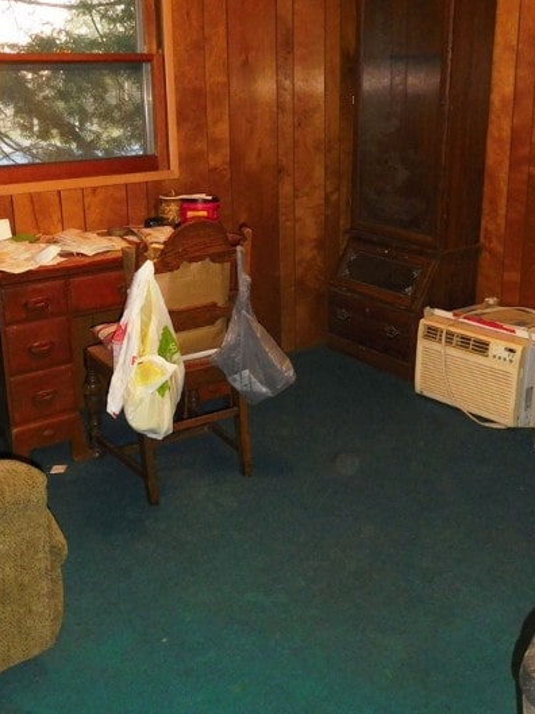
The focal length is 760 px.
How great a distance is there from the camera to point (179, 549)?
2513 millimetres

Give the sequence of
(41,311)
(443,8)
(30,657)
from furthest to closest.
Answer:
1. (443,8)
2. (41,311)
3. (30,657)

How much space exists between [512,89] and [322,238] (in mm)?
1215

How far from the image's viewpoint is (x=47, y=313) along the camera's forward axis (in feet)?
9.27

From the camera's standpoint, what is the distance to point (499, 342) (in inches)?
129

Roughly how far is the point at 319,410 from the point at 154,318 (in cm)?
126

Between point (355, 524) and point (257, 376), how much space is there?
0.62m

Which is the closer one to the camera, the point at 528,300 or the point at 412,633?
the point at 412,633

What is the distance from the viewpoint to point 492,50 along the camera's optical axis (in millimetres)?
3535

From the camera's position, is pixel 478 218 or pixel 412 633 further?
pixel 478 218

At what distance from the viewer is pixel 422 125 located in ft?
11.7

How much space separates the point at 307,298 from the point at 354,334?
1.15ft

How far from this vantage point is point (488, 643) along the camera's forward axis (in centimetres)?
213

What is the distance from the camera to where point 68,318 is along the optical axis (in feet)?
9.46

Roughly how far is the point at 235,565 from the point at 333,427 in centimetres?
104

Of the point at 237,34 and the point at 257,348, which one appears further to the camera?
the point at 237,34

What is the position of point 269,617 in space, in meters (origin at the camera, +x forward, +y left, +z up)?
(2.23, 0.00, -0.74)

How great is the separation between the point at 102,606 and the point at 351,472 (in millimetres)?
1115

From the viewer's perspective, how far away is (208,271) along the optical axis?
104 inches

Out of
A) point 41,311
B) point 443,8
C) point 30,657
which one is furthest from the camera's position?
point 443,8

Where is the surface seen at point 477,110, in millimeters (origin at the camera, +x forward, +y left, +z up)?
(3562, -988, 1162)

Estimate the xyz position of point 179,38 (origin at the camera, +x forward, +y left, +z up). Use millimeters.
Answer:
(3387, 404, 1457)

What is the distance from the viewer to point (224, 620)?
2.21m
